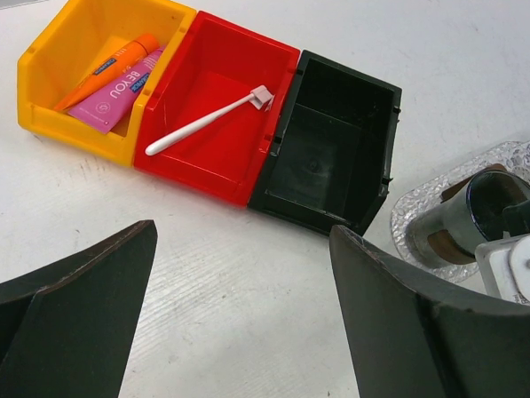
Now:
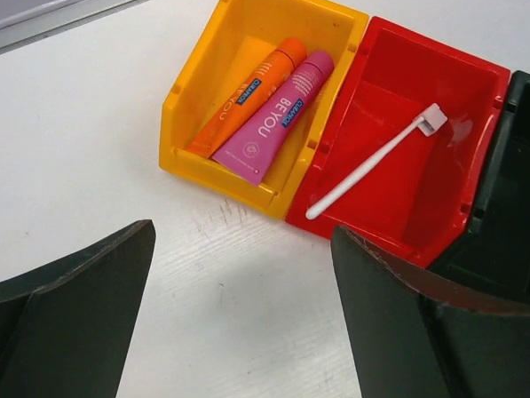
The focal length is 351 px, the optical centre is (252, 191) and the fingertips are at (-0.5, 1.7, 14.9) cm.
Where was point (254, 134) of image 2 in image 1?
[106, 96]
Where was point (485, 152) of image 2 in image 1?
[282, 99]
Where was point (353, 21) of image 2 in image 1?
[185, 13]
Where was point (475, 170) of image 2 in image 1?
[275, 110]
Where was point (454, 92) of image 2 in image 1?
[272, 73]
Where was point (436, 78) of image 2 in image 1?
[262, 67]
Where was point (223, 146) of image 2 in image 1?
[78, 104]
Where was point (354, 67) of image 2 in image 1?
[184, 42]
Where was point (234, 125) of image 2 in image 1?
[89, 89]
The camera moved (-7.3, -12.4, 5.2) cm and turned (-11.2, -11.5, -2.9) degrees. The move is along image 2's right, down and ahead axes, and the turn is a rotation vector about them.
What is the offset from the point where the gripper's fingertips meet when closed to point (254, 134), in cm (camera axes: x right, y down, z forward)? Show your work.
Same point in image 1: (106, 96)
Lens distortion: small
With the camera's turn undone = (106, 96) rotated by (11.2, 11.5, 2.9) degrees = (182, 20)
Disparity in y = 20 - 134 = -114 px
Pixels from centre = 20 - 191 = -171 px
Depth = (focal length * move down - pixels from centre * move ahead) / disparity = (351 * (-12.4) - (-171) * 5.2) / (-114) = (-4352.4 - (-889.2)) / (-114) = -3463.2 / (-114) = 30.4 cm
Right of the camera = (x - centre x) * depth / focal length = (254 - 252) * 30.4 / 351 = 0.2 cm
Down from the camera = (y - centre y) * depth / focal length = (134 - 191) * 30.4 / 351 = -4.9 cm
Offset = (right, down, depth) - fingertips = (0.2, -4.9, 30.4) - (-0.5, 1.7, 14.9) = (0.7, -6.6, 15.5) cm
Would the fingertips close on that exact spot? no
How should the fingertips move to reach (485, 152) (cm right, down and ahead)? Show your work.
Same point in image 1: (282, 99)
Lens distortion: small
With the camera's turn undone = (282, 99) rotated by (11.2, 11.5, 2.9) degrees = (368, 19)
Disparity in y = 19 - 152 = -133 px
Pixels from centre = 19 - 191 = -172 px
Depth = (focal length * move down - pixels from centre * move ahead) / disparity = (351 * (-12.4) - (-172) * 5.2) / (-133) = (-4352.4 - (-894.4)) / (-133) = -3458 / (-133) = 26.0 cm
Right of the camera ~ 17.5 cm
Down from the camera ~ -2.9 cm
Offset = (right, down, depth) - fingertips = (17.5, -2.9, 26.0) - (-0.5, 1.7, 14.9) = (18.0, -4.6, 11.1) cm
Would the fingertips close on that exact spot? no
